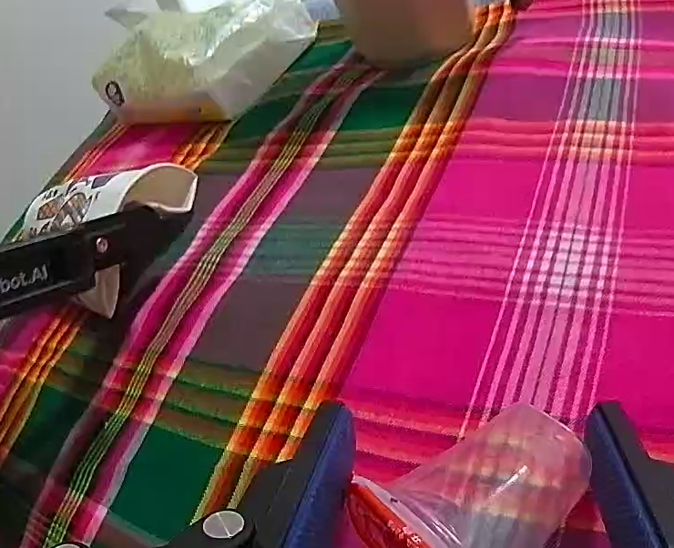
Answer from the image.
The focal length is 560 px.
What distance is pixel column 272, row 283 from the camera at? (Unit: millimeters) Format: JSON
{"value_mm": 208}
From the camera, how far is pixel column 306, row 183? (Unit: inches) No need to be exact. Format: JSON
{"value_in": 10}
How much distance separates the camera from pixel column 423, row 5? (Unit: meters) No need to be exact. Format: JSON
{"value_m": 0.26}
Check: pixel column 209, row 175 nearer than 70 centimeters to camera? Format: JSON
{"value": true}
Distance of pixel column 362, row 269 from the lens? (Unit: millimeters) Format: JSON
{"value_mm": 194}
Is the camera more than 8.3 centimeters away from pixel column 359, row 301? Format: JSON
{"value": true}
